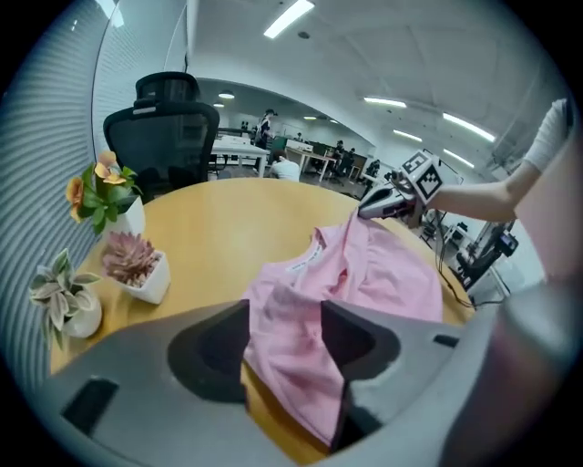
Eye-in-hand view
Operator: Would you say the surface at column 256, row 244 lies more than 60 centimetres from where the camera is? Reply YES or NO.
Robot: NO
